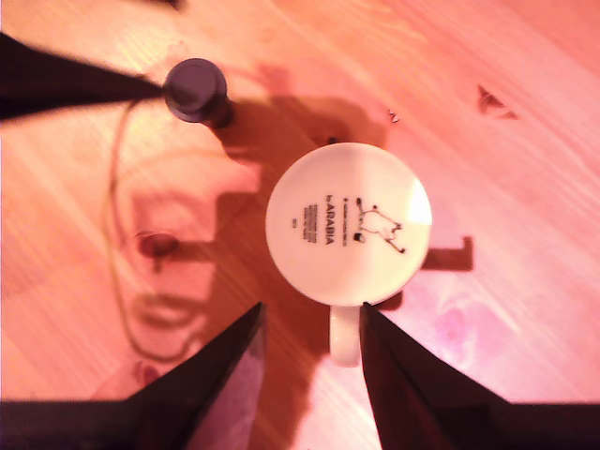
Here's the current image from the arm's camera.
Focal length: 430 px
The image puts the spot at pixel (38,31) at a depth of 30.3cm.
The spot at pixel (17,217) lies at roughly 29.2cm from the camera.
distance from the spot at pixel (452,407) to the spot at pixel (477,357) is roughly 19.3cm
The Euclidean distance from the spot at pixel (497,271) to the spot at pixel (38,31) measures 34.7cm.
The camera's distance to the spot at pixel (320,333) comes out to 25.7cm.
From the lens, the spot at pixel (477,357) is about 24.4cm away.
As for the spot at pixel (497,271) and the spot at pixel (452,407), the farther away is the spot at pixel (497,271).
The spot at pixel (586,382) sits 23.5cm from the camera.
